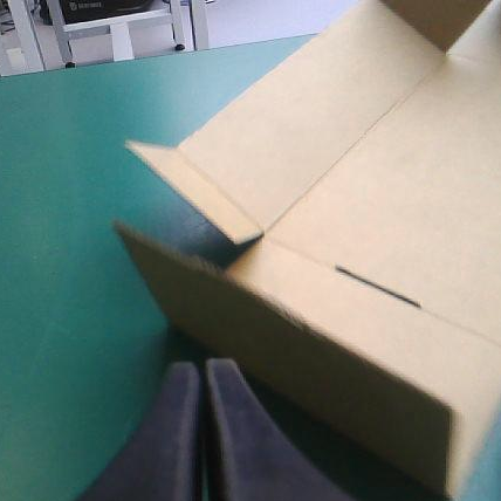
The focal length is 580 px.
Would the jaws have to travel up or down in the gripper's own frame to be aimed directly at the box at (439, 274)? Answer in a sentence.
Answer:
You'd move down.
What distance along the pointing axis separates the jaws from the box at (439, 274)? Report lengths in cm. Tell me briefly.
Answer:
About 23.5 cm, forward only.
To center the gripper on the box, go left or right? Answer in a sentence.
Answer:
I'd say right.
